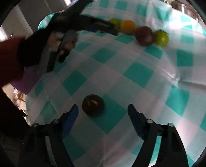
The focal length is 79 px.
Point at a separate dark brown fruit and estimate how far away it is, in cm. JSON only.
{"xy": [93, 105], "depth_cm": 13.0}
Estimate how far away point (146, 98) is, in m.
0.140
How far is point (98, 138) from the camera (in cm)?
12.1
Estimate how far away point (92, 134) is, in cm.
12.6
